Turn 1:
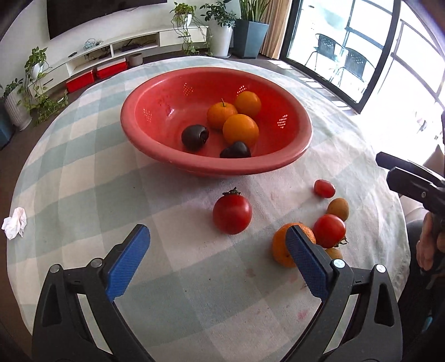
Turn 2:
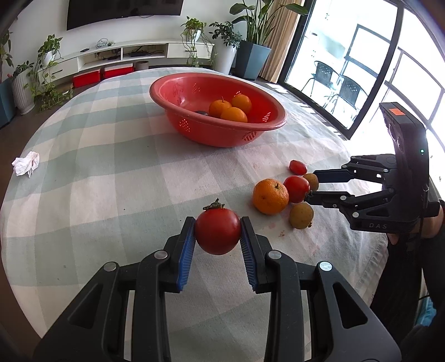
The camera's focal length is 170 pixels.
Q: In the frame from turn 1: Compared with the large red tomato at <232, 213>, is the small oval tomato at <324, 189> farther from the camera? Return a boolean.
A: true
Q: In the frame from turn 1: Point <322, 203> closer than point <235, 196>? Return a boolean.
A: false
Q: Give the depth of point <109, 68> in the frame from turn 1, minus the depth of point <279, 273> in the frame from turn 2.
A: 120.6 centimetres
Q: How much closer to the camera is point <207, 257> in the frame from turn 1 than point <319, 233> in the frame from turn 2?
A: 4.0 centimetres
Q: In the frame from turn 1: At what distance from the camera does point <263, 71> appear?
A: approximately 36.8 centimetres
